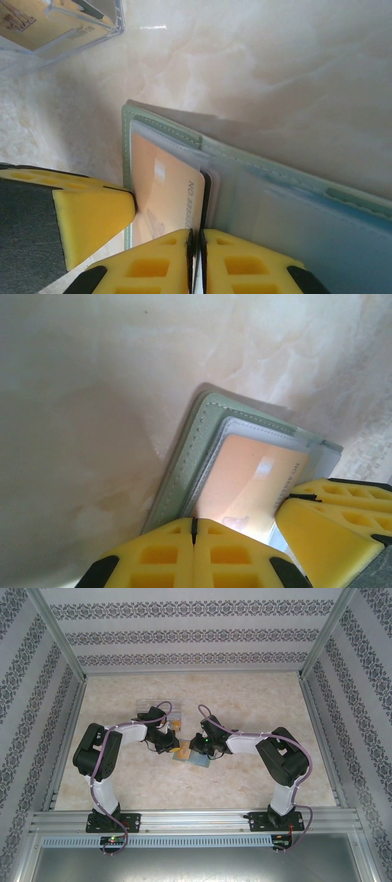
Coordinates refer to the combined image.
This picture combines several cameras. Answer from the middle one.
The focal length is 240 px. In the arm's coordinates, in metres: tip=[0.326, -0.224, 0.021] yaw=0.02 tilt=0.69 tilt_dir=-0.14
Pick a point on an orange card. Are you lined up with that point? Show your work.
Orange card: at (252, 478)
Where the gripper would land if it went straight down: (180, 516)
Offset right in the image ≈ 0.027 m
Offset up in the image ≈ 0.014 m
Image right, in the arm's axes = (cos(yaw), sin(yaw)) = (cos(0.02), sin(0.02)) = (1.000, 0.020)
Image up, in the arm's axes = (-sin(yaw), cos(yaw)) = (-0.020, 1.000)
Move = offset right * image right + offset up * image up = 0.027 * (1.000, 0.020) + 0.014 * (-0.020, 1.000) = (0.027, 0.015) m
Goal = tip + move = (0.326, -0.224) + (0.027, 0.015) = (0.353, -0.209) m
Length of the move = sqrt(0.027^2 + 0.015^2) = 0.031 m
Lined up (within 0.02 m)? 0.031 >= 0.02, so no
